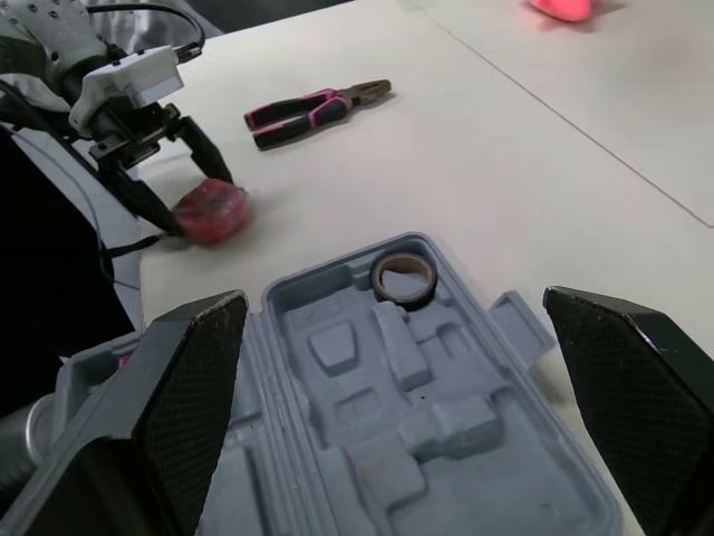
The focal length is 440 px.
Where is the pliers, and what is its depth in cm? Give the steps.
Position in the image: (314, 111)
Endpoints: (254, 131), (385, 80)
Apparent span = √((385 - 254)² + (131 - 80)²) = 141 px
Real span ≈ 14.5 cm
Depth = focal length · real span / apparent span = 440 · 14.5 / 141 = 45.2 cm
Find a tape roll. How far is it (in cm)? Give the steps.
Position in the image: (403, 262)
Endpoints: (372, 281), (435, 281)
Apparent span = 435 - 372 = 63 px
Real span ≈ 4.1 cm
Depth = focal length · real span / apparent span = 440 · 4.1 / 63 = 28.6 cm
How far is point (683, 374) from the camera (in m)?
0.062
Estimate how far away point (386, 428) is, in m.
0.230
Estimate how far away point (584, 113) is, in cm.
40.8
